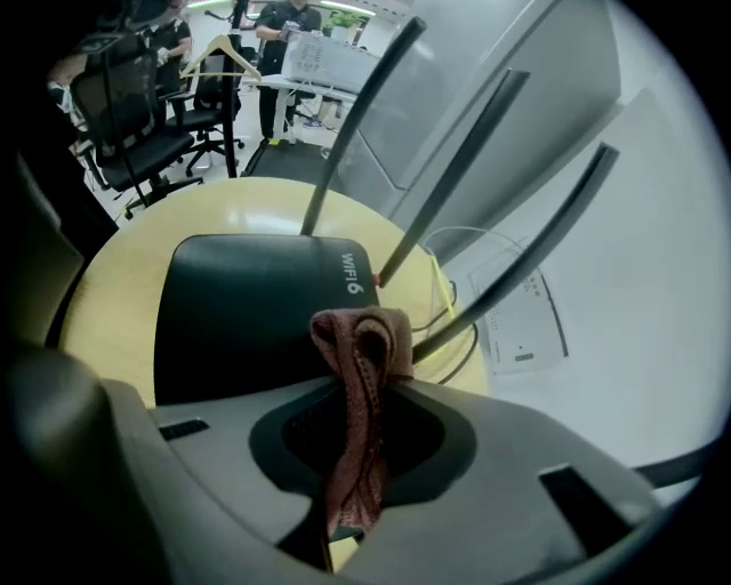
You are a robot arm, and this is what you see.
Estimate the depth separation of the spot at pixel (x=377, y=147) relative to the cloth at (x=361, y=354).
0.345 m
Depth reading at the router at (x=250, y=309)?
0.118 m
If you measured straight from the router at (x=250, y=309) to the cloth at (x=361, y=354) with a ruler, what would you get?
0.094 m
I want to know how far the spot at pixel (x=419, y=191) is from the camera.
0.426 m
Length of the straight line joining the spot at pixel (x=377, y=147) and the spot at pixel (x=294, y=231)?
0.443 m
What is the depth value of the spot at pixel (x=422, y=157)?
0.324 m
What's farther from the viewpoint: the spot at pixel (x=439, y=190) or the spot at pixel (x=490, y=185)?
The spot at pixel (x=490, y=185)
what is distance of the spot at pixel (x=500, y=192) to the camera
0.485 m
